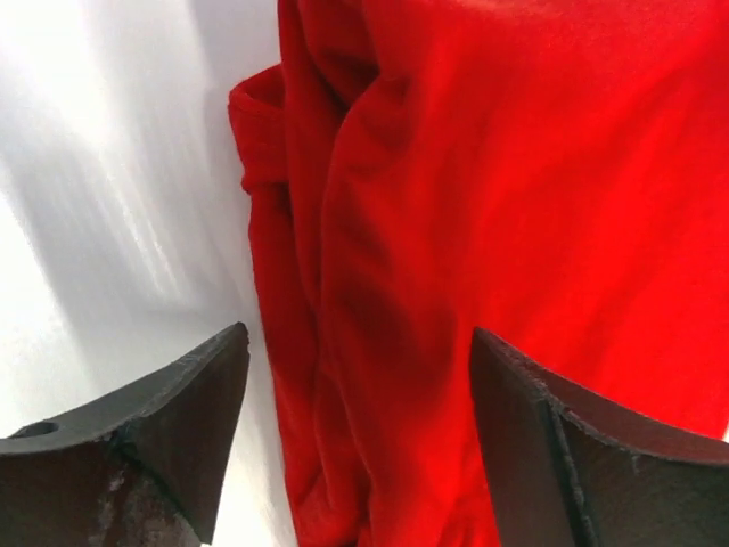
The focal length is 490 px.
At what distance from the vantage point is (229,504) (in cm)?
16.6

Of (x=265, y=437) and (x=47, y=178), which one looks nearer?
(x=47, y=178)

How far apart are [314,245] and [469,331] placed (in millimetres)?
56

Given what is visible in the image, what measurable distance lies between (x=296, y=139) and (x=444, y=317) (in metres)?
0.065

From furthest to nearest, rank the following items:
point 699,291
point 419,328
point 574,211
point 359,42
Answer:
point 699,291 → point 574,211 → point 419,328 → point 359,42

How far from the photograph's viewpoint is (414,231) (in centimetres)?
13.4

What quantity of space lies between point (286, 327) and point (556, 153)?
0.320 feet

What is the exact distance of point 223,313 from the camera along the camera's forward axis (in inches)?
5.83

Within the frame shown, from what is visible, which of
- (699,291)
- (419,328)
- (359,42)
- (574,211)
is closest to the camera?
(359,42)

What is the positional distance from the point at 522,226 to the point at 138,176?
11.3cm

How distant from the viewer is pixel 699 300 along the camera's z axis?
19.8 cm

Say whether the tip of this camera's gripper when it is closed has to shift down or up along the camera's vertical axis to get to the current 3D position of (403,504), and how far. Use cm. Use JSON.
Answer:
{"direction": "down", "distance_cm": 5.0}

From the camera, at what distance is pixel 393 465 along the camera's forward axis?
0.142 metres

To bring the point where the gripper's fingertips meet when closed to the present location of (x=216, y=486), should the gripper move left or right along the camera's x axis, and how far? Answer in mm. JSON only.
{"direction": "left", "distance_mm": 33}

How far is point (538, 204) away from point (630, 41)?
5.7 centimetres

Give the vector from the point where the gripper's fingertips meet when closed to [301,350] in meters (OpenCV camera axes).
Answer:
(-0.016, 0.003, -0.008)

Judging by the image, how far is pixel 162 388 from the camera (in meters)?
0.093

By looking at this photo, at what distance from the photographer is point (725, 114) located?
179mm

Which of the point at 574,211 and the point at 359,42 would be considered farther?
the point at 574,211

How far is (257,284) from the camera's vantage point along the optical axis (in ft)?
0.455

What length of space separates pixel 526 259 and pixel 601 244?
32 mm

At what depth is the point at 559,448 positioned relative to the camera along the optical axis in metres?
0.082

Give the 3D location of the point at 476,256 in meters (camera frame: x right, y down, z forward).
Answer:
(0.034, -0.005, 0.150)

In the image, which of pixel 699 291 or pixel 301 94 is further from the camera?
pixel 699 291

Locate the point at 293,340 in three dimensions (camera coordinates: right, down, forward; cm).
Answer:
(-2.0, 1.9, 14.0)

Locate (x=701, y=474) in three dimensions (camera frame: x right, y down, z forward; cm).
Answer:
(3.4, 2.0, 4.9)

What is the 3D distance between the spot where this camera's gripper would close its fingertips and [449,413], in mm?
37
